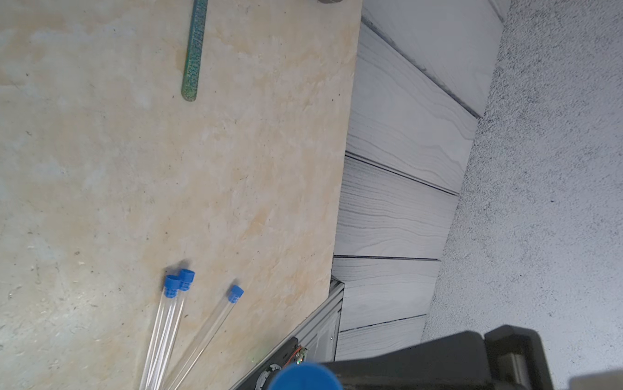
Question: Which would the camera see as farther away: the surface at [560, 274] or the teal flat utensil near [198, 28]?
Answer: surface at [560, 274]

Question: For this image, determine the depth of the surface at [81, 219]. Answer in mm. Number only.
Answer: 235

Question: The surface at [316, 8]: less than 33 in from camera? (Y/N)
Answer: Y

